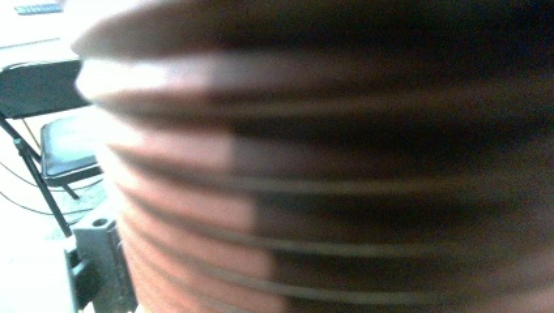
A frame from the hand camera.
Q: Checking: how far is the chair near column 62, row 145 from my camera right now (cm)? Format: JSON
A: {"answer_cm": 98.4}
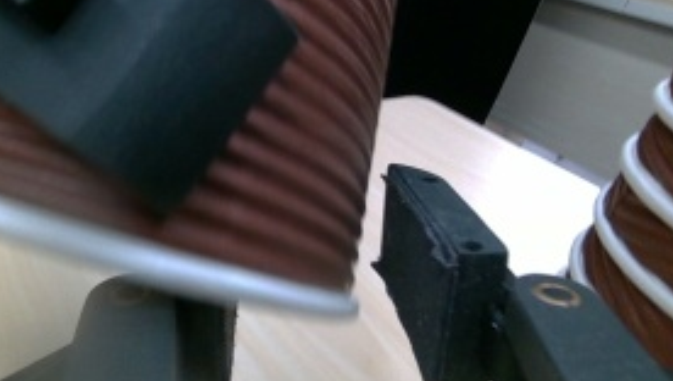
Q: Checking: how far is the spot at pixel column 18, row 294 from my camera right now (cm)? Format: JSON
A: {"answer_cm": 27.3}
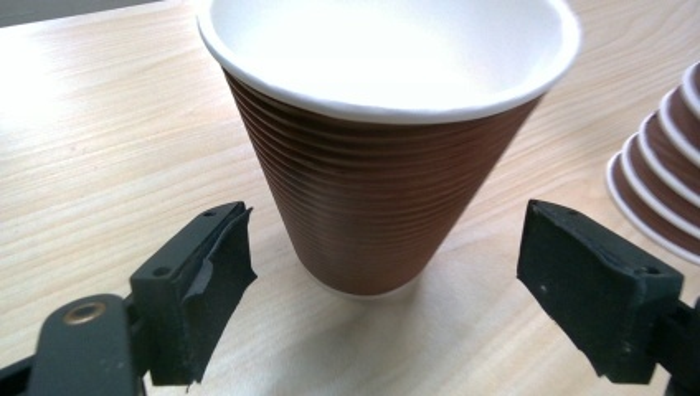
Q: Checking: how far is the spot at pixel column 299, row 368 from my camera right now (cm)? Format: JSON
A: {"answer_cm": 13.8}
